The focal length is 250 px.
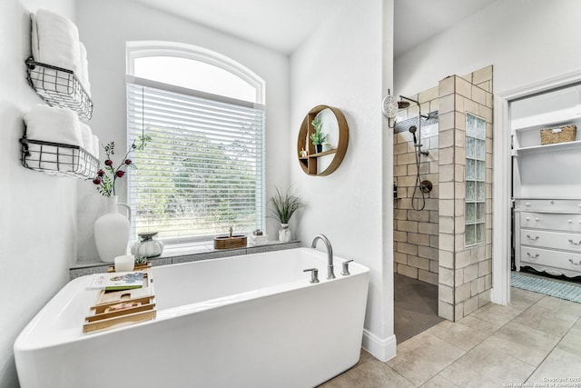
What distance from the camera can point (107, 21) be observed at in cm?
204

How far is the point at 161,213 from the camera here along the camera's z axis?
88.9 inches

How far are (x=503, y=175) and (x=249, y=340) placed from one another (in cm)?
284

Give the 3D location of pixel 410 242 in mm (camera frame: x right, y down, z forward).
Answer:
(1631, 652, 3336)

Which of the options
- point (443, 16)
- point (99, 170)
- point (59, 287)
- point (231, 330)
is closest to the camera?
point (231, 330)

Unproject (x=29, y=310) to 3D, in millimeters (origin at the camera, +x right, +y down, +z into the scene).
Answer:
(-1161, 517, 1095)

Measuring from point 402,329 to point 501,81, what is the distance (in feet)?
8.46

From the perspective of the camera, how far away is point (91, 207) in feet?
6.42

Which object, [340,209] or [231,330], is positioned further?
[340,209]

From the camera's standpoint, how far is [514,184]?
12.1ft

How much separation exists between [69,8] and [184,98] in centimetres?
93

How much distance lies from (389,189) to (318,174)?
0.73 meters

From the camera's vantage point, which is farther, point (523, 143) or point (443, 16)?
point (523, 143)

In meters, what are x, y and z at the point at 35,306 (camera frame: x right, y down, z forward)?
(-1.20, 0.53, 1.16)

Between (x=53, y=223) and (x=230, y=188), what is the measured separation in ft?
4.67

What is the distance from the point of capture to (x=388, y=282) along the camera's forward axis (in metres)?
1.77

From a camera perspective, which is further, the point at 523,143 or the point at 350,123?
the point at 523,143

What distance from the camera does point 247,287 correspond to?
2.18m

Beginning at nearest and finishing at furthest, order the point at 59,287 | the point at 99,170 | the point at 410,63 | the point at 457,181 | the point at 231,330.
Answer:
the point at 231,330 → the point at 59,287 → the point at 99,170 → the point at 457,181 → the point at 410,63

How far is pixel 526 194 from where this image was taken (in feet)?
12.0

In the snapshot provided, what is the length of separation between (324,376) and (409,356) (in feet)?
2.20

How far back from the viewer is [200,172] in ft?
8.01

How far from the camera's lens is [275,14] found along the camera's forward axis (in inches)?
90.4
